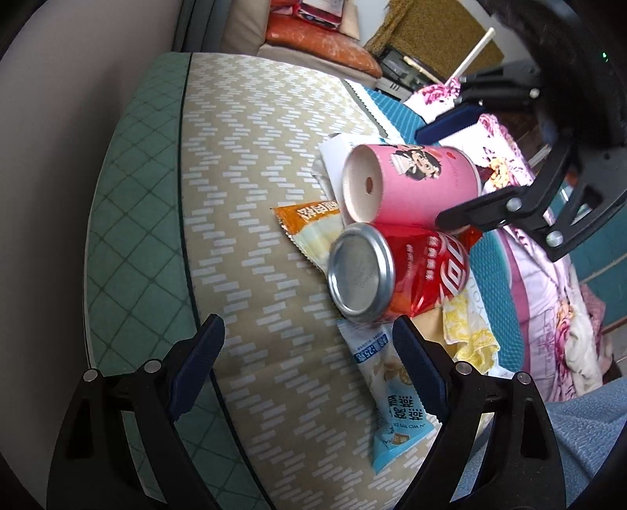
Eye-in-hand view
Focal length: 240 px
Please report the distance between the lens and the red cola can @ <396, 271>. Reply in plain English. The red cola can @ <396, 271> sits about 4.7 in away.
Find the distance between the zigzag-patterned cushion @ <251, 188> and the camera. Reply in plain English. Approximately 7.6 in.
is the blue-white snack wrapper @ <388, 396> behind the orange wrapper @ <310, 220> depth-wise No
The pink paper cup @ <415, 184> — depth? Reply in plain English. It's roughly 5.0 in from the lens.
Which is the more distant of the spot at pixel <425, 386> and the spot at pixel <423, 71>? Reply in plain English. The spot at pixel <423, 71>.
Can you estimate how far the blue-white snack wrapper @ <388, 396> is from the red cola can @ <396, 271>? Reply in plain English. Close to 3.5 in.
